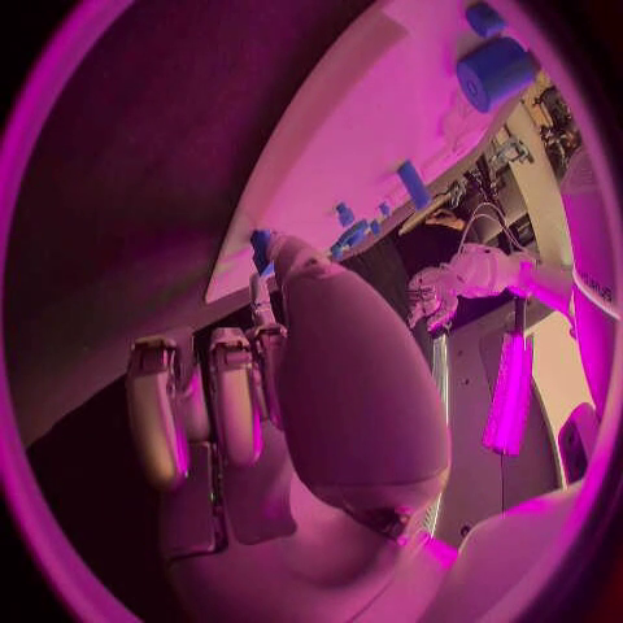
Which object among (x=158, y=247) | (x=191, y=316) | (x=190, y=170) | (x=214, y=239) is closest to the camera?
(x=190, y=170)

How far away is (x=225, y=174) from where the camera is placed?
0.072 meters

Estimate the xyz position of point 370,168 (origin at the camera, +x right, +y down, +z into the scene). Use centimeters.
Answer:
(4.6, -8.2, 10.5)

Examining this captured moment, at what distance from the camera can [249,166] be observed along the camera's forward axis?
7.7cm

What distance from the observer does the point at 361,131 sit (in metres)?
0.067

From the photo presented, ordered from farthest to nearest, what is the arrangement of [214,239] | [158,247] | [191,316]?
[191,316], [214,239], [158,247]

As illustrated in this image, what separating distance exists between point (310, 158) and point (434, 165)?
0.784 ft

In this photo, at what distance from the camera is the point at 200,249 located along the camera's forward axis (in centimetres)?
10.8

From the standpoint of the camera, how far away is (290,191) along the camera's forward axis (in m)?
0.086

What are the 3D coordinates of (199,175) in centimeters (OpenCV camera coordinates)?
(-5.0, -5.0, 6.3)

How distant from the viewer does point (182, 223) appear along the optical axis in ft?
0.258

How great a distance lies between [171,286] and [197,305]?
0.066 meters

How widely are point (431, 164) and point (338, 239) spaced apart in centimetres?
17.8

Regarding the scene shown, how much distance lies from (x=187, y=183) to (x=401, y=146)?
0.448 feet

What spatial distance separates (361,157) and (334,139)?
0.032 m

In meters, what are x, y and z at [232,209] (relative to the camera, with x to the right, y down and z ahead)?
(-0.046, -0.051, 0.097)

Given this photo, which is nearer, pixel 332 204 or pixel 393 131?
pixel 393 131

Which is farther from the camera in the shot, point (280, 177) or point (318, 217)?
point (318, 217)

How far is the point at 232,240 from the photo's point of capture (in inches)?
4.38

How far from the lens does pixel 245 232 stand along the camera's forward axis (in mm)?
113

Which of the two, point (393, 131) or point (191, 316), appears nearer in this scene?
point (393, 131)

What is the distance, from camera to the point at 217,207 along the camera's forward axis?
87 millimetres

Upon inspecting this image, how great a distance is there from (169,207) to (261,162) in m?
0.050
